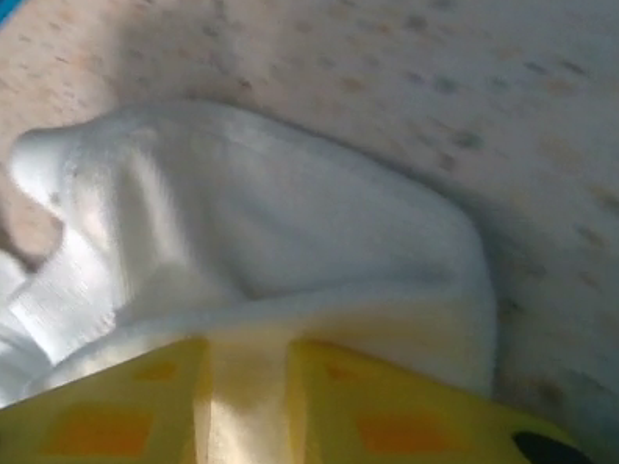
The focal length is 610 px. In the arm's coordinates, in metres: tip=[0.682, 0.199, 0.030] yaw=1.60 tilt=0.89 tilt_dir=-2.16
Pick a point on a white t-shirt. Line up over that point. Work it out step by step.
White t-shirt: at (254, 214)
Spot straight below the gripper: (249, 369)
Offset right in the picture ≈ -0.001 m
Offset up in the picture ≈ 0.024 m
Picture right, in the arm's axes = (cos(yaw), sin(yaw)) = (cos(1.60), sin(1.60)) = (-0.029, 1.000)
Picture up, in the arm's axes = (-sin(yaw), cos(yaw)) = (-1.000, -0.029)
Move = offset right × picture right + offset up × picture up = -0.001 × (-0.029, 1.000) + 0.024 × (-1.000, -0.029) = (-0.024, -0.002) m
Goal = tip + move = (0.682, 0.199) + (-0.024, -0.002) = (0.658, 0.197) m
Length of the move = √((-0.024)² + (-0.002)²) = 0.024 m
Already lined up (within 0.02 m)? 0.024 ≥ 0.02, so no
